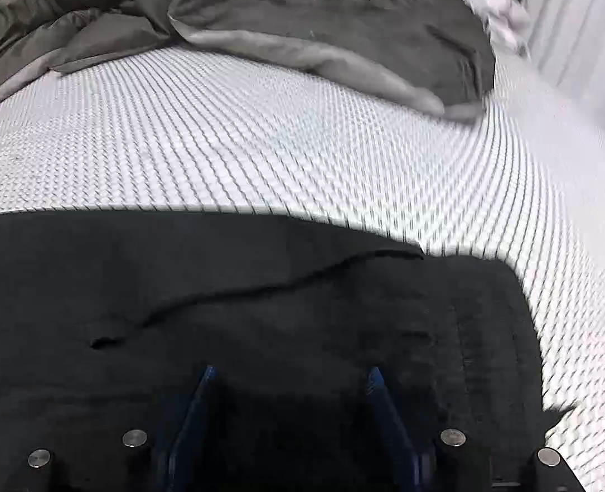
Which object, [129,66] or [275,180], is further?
[129,66]

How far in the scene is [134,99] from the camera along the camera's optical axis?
0.295 m

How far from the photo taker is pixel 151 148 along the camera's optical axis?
0.236 metres

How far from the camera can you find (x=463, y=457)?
6.2 centimetres

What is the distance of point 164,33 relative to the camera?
43.9 centimetres

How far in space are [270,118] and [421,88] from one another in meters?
0.194

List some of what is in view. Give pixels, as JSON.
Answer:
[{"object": "pants", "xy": [277, 305]}]

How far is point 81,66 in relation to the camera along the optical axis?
0.371 meters

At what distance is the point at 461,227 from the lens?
0.213m

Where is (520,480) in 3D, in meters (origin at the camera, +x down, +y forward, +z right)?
(0.052, 0.052, 0.053)

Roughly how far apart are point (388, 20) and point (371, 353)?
51.9cm

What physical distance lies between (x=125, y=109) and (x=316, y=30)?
28.6 cm

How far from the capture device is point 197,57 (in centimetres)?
37.5

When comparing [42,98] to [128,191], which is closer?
[128,191]

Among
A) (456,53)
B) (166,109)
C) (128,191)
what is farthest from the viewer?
(456,53)

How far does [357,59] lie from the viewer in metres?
0.366

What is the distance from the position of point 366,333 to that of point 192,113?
242 mm

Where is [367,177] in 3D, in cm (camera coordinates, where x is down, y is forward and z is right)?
(-4.9, 23.5, 4.6)
